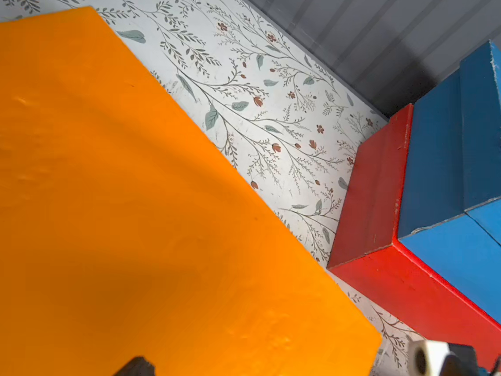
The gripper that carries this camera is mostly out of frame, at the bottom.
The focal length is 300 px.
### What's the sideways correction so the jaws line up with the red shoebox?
right: 0.093 m

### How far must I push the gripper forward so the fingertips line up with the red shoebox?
approximately 0.221 m

